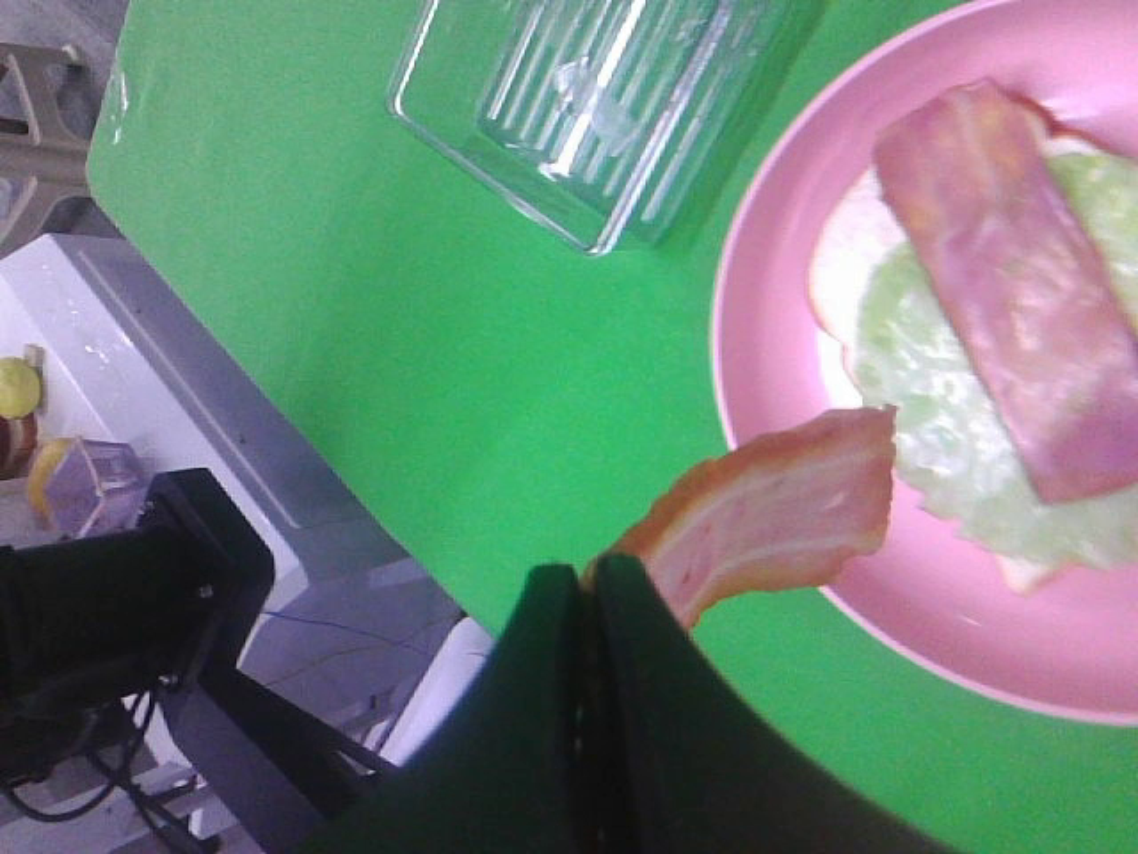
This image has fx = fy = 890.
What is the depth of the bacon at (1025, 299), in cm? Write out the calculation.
True span ≈ 12.7 cm
Edges: (934, 99), (1112, 490)
Span in the image = √((1112 − 934)² + (490 − 99)²) = 430 px
Depth = focal length × true span / span in the image = 890 × 12.7 / 430 = 26.3 cm
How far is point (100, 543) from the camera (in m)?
0.48
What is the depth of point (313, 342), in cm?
50.3
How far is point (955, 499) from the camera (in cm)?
27.6
